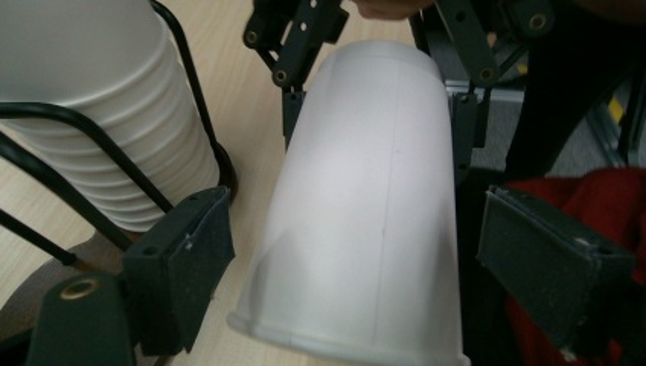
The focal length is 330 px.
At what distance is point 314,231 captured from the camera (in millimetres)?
83

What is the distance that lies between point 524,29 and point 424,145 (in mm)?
60

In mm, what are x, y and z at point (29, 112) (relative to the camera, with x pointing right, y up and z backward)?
(-119, 29, -133)

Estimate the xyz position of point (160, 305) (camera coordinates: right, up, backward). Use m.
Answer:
(-0.032, -0.024, -0.064)

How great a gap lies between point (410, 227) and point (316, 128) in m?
0.051

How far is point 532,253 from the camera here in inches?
2.81

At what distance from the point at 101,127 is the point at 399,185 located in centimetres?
14.0

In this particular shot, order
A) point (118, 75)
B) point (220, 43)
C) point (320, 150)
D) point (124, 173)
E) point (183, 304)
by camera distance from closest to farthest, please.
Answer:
point (183, 304) → point (320, 150) → point (118, 75) → point (124, 173) → point (220, 43)

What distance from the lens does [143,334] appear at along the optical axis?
0.066 m

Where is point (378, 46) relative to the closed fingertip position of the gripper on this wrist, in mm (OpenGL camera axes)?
(11, 58, -8)

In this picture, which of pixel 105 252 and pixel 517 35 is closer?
pixel 517 35

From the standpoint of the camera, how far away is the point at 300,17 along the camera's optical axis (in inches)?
5.50

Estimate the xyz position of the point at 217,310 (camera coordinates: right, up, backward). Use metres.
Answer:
(-0.068, -0.082, -0.212)

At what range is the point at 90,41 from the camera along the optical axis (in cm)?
13.1

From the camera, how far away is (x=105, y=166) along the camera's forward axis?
0.172 metres

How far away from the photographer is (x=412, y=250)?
0.080 meters

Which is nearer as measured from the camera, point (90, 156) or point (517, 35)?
point (517, 35)

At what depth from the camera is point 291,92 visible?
15.3 cm

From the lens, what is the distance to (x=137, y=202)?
7.93 inches

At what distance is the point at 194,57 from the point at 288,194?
0.326m

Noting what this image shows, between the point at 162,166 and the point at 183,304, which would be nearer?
the point at 183,304

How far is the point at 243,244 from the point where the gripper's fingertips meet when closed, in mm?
146

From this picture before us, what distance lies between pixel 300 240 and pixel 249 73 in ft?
0.990

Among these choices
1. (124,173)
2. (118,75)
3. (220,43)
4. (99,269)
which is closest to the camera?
(118,75)

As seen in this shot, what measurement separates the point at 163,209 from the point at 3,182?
0.559 ft

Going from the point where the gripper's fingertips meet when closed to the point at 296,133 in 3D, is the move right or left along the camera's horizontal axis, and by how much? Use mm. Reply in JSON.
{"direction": "left", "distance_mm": 20}

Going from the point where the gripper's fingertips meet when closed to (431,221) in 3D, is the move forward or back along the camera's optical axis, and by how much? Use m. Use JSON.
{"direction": "back", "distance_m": 0.027}
